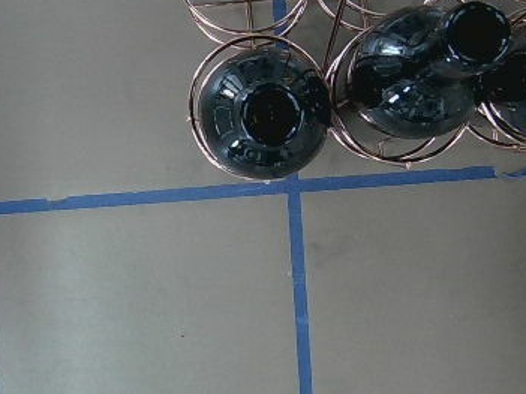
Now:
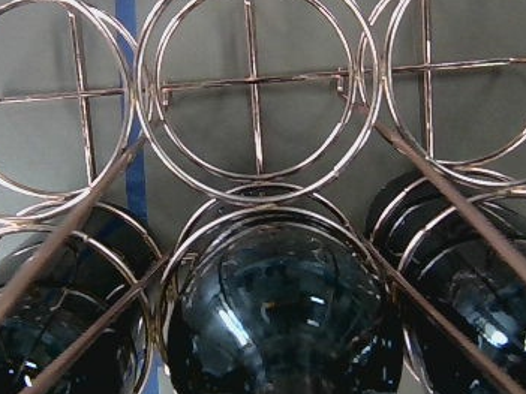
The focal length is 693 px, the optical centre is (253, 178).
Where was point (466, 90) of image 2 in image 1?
out of view
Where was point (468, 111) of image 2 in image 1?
[508, 2]
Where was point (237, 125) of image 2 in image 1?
[352, 17]
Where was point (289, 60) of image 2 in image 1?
out of view
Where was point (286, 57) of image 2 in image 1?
out of view
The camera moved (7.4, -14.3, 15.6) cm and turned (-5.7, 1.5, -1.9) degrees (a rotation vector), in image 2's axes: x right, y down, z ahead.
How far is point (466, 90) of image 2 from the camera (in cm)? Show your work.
In image 1: out of view, so can't triangulate
Depth by eye ≈ 35.2 cm
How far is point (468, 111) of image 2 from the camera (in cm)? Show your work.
In image 1: (508, 2)
Lens distortion: small
Corrected for the turn = (508, 2) rotated by (5.7, -1.5, 1.9) degrees = (502, -63)
Shift in y = -63 - 111 = -174 px
Pixels from centre = -63 - 178 = -241 px
Depth = (focal length × move down - pixels from centre × move ahead) / shift = (693 × (-14.3) - (-241) × 15.6) / (-174) = (-9909.9 - (-3759.6)) / (-174) = -6150.3 / (-174) = 35.3 cm
